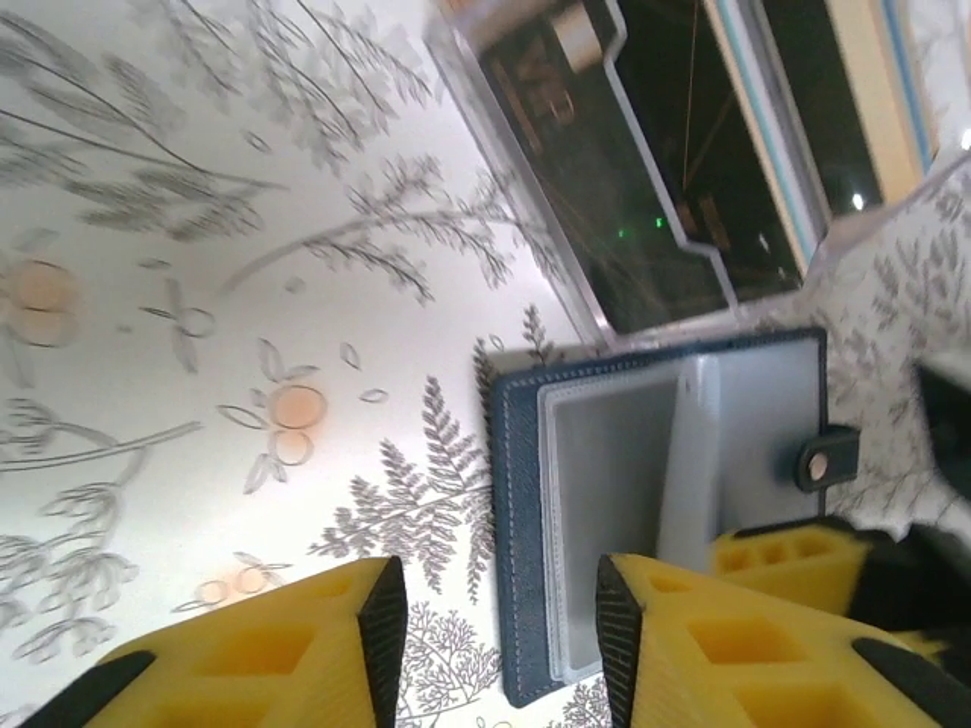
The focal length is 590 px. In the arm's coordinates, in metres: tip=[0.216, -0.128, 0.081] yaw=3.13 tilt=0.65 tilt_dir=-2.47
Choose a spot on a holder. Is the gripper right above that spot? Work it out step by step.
Holder: pixel (691, 457)
Spot straight below the gripper: (362, 484)
Gap right in the picture ≈ 0.112 m
Gap up in the picture ≈ -0.006 m (measured in the arm's xy plane; from this camera angle, the point appears above the landing spot)
Picture right, in the arm's axes = (cos(yaw), sin(yaw)) = (cos(3.13), sin(3.13)) = (-1.000, 0.012)
Picture up, in the arm's axes = (-sin(yaw), cos(yaw)) = (-0.012, -1.000)
Move = gap right * picture right + gap up * picture up = 0.112 * (-1.000, 0.012) + (-0.006) * (-0.012, -1.000) = (-0.112, 0.007) m
Goal = tip + move = (0.216, -0.128) + (-0.112, 0.007) = (0.104, -0.121) m
Distance to move = sqrt((-0.112)^2 + 0.007^2) = 0.112 m
Lined up (within 0.02 m)? 0.112 >= 0.02, so no
